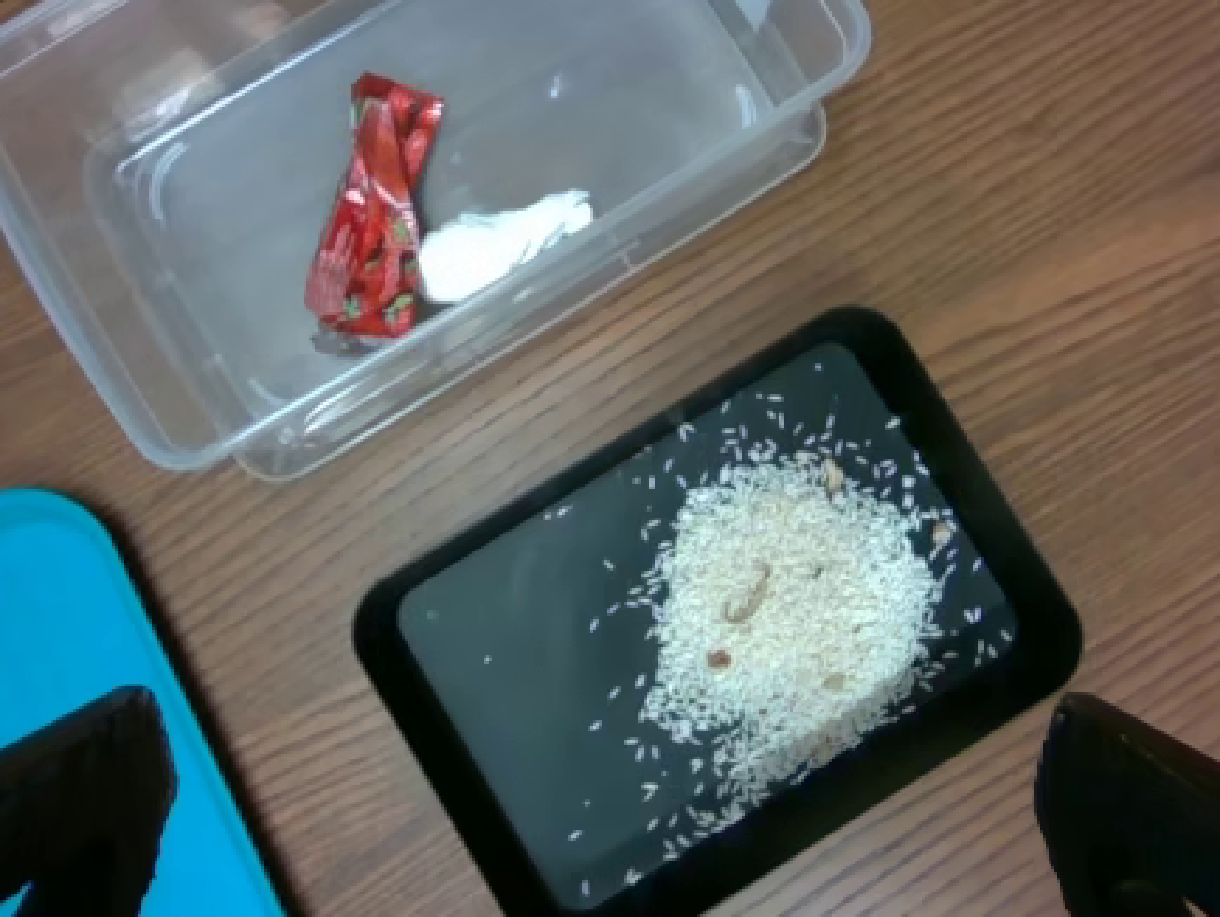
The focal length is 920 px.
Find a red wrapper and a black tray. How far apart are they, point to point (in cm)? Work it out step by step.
Red wrapper: at (366, 265), depth ≈ 40.1 cm
Black tray: at (504, 639), depth ≈ 42.2 cm
Offset in the image plane ≈ 17.9 cm
Depth offset = 42.2 - 40.1 = 2.1 cm
Straight-line distance = √(offset in the image plane² + depth offset²) = √(17.9² + 2.1²) = 18.0 cm
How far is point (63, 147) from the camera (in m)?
0.394
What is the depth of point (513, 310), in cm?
43.1
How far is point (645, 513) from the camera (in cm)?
42.6
